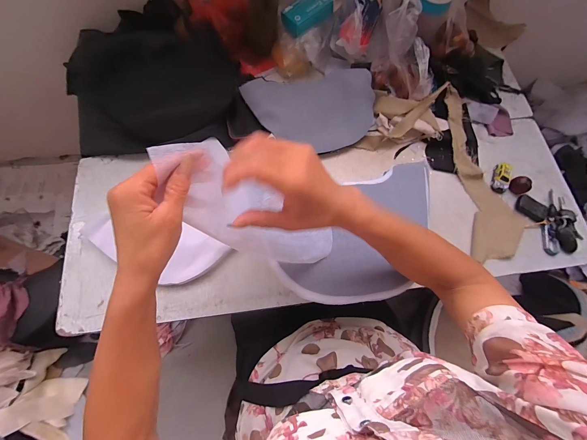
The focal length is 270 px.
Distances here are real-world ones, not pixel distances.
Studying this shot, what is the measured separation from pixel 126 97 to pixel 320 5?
44.0cm

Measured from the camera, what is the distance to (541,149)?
1.951 feet

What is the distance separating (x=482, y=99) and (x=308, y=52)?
15.90 inches

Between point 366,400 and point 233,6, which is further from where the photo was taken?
point 233,6

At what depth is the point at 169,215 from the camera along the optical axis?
0.758 feet

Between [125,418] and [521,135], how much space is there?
2.749ft

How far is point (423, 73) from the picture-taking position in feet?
1.692

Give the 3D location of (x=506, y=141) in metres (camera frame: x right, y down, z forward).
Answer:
(0.473, -0.174, 0.599)

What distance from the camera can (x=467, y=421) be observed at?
208 mm

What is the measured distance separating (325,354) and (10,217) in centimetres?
116.0

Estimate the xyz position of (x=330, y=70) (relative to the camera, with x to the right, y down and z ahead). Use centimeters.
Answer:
(8.7, -34.7, 62.8)

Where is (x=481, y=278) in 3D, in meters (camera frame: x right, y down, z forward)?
(0.217, 0.068, 0.312)

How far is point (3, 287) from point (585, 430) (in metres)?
0.994

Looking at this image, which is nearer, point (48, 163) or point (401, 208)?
point (401, 208)

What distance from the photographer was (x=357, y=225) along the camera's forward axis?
28.4cm

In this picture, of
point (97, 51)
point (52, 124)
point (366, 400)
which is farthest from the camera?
point (52, 124)

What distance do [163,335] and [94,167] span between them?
527 millimetres

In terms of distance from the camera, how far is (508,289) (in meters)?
0.946

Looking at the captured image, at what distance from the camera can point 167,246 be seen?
9.27 inches

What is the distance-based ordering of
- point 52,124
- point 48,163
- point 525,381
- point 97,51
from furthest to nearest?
1. point 52,124
2. point 48,163
3. point 97,51
4. point 525,381

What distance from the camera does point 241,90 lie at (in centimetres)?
56.5

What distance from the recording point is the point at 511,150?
59.2cm

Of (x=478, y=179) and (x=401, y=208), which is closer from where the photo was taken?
(x=401, y=208)
